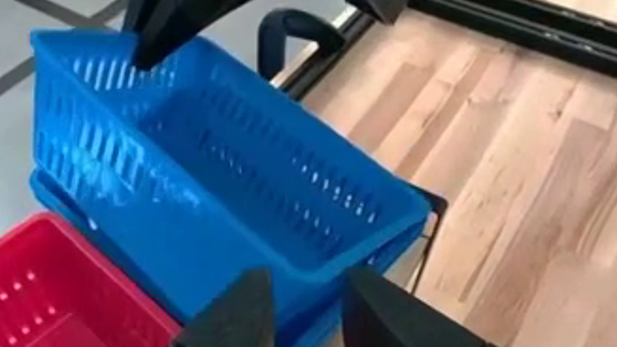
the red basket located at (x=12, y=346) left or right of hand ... left
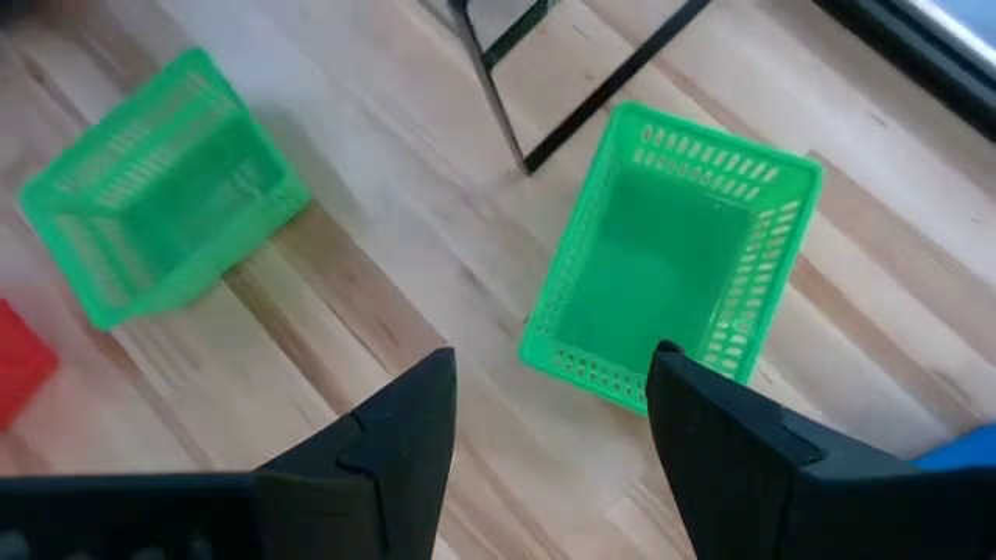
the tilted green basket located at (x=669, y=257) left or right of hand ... right
